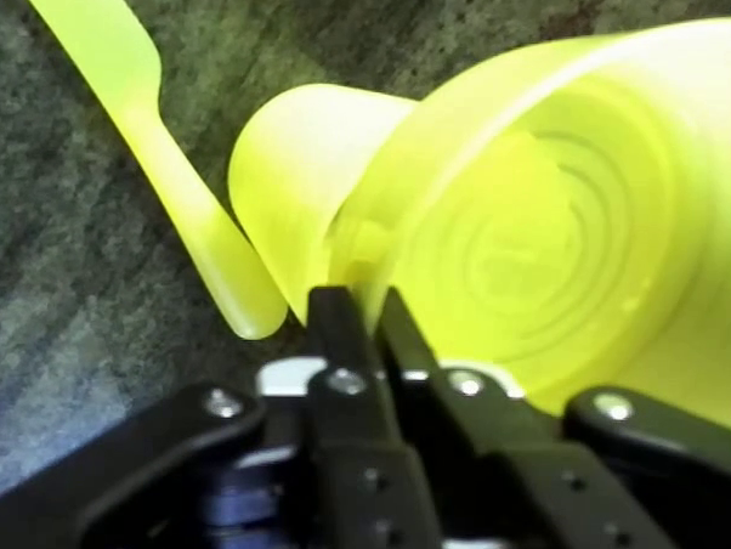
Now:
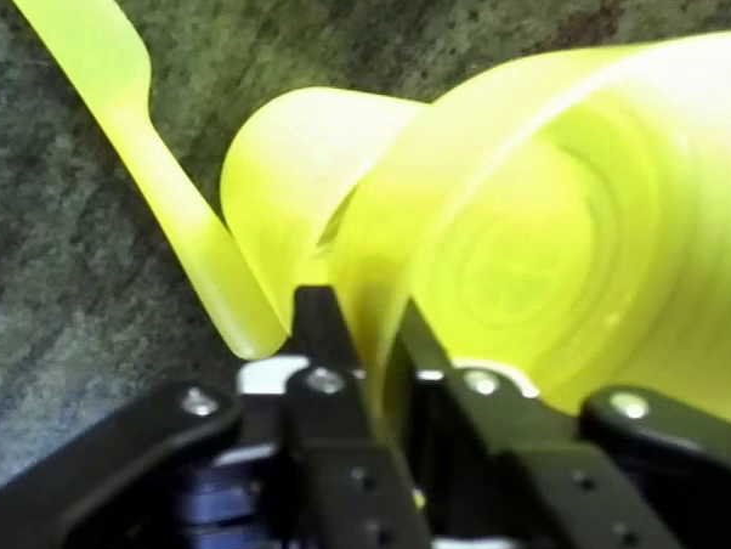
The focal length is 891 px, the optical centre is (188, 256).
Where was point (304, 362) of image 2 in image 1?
moved
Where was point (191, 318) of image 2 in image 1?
[196, 301]
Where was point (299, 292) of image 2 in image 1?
[315, 290]
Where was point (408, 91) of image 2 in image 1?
[399, 88]
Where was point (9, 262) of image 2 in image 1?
[27, 250]
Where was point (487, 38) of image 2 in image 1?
[473, 38]
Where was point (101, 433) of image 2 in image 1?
on the gripper
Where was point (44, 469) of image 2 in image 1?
on the gripper
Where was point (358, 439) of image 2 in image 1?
on the gripper
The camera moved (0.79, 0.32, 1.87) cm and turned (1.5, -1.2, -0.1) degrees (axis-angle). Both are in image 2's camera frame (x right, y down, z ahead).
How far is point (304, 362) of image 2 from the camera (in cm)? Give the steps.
Match in image 1: it moved, so can't triangulate
Estimated depth ≈ 13.9 cm
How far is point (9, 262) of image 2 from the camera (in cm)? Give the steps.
Match in image 1: (27, 250)
Lens distortion: small
Without the rotation = (27, 250) rotated by (-1.5, 1.2, 0.1) degrees = (46, 273)
Disparity in x = 46 − 9 = 37 px
Pixels from centre = 46 − 188 = -142 px
Depth = (focal length × move right − pixels from centre × move ahead) ÷ disparity = (891 × 0.79 − (-142) × 1.87) ÷ 37 = (703.89 − (-265.54)) ÷ 37 = 969.43 ÷ 37 = 26.2 cm
